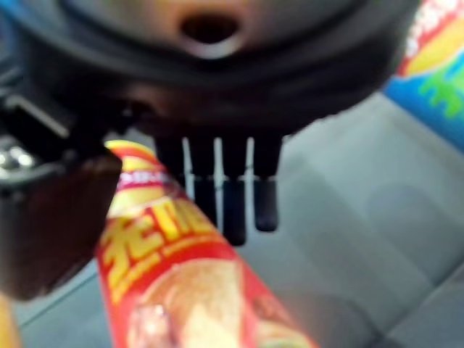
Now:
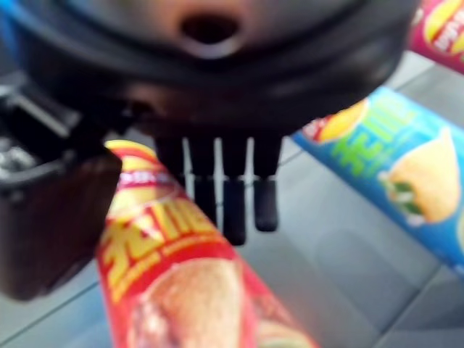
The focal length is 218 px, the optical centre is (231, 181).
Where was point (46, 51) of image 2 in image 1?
on the gripper
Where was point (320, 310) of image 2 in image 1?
[360, 253]
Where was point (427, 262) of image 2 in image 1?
out of view
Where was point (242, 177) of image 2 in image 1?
on the gripper
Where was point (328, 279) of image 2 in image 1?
[369, 224]
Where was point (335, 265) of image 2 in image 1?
[376, 211]
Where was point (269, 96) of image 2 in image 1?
on the gripper
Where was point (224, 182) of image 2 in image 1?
on the gripper
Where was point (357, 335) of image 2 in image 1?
[398, 275]
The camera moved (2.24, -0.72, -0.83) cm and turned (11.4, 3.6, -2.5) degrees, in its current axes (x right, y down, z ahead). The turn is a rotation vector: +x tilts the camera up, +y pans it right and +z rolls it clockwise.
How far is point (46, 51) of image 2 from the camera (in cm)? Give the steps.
In image 1: it moves with the camera, so can't triangulate
Depth by eye ≈ 4.5 cm
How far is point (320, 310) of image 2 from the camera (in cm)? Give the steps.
In image 1: (360, 253)
Lens distortion: small
Corrected for the turn = (360, 253) rotated by (-11.4, -3.6, 2.5) degrees = (349, 307)
Shift in x = 349 − 320 = 29 px
Pixels from centre = 349 − 231 = 118 px
Depth = (focal length × move right − pixels from centre × move ahead) / shift = (218 × 2.24 − 118 × (-0.83)) / 29 = (488.32 − (-97.94)) / 29 = 586.26 / 29 = 20.2 cm
